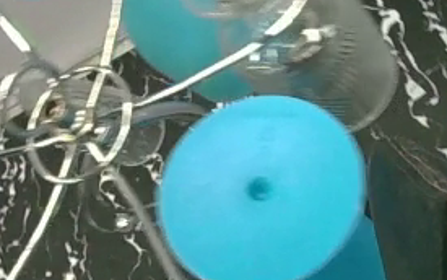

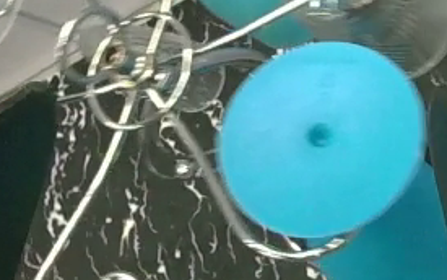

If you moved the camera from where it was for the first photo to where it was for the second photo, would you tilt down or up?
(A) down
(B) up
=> (A)
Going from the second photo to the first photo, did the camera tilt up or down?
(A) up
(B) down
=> (A)
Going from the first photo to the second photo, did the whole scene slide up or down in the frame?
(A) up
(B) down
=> (A)
